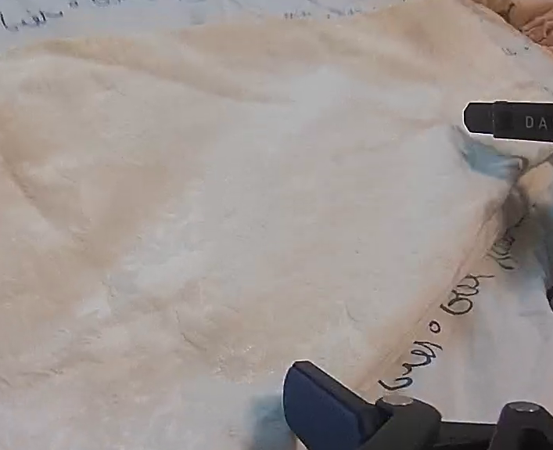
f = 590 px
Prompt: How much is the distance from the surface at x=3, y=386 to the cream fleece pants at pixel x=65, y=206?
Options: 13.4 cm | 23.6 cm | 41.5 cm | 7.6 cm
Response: 7.6 cm

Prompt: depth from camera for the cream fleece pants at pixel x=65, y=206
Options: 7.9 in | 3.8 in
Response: 7.9 in

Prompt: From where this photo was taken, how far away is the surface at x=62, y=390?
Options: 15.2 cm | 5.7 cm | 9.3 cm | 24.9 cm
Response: 15.2 cm

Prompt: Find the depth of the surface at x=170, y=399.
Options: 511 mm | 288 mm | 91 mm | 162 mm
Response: 162 mm

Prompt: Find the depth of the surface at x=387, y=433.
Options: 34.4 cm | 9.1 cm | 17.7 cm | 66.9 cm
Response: 9.1 cm

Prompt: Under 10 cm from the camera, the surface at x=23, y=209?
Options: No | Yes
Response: No

